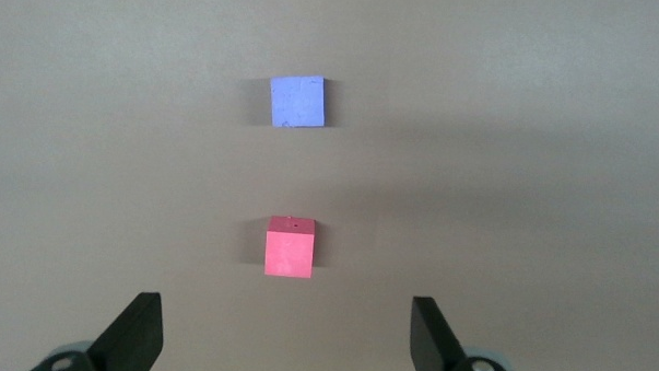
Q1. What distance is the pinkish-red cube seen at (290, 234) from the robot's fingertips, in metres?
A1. 0.369 meters.

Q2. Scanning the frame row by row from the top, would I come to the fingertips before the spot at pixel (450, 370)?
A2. Yes.

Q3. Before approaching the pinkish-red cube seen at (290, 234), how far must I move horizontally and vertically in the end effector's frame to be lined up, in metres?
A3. 0.020 meters left, 0.063 meters down.

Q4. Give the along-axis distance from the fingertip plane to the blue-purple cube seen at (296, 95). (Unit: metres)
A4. 0.344 meters.

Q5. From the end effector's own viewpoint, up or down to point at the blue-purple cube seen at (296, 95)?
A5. Up.

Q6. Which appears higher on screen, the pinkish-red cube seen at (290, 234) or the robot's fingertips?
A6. The pinkish-red cube seen at (290, 234).

